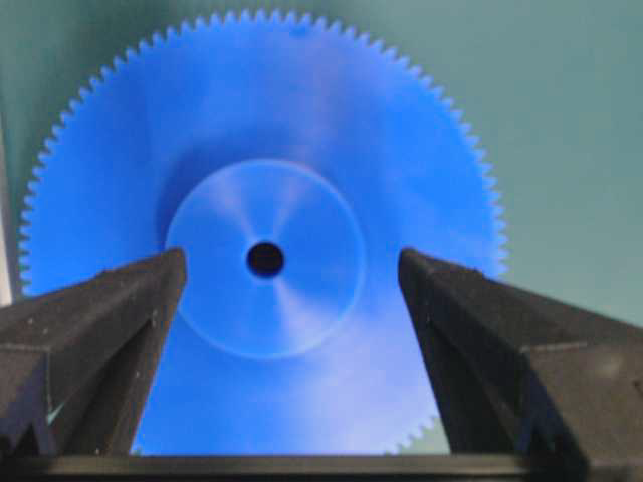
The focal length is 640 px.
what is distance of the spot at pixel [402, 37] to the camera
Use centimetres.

20.4 cm

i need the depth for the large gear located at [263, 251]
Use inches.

7.4 in

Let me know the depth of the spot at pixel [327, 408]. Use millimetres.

187 mm

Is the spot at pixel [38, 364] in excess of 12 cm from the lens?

No

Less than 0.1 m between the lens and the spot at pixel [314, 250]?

No

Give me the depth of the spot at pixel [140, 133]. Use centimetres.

18.3 cm

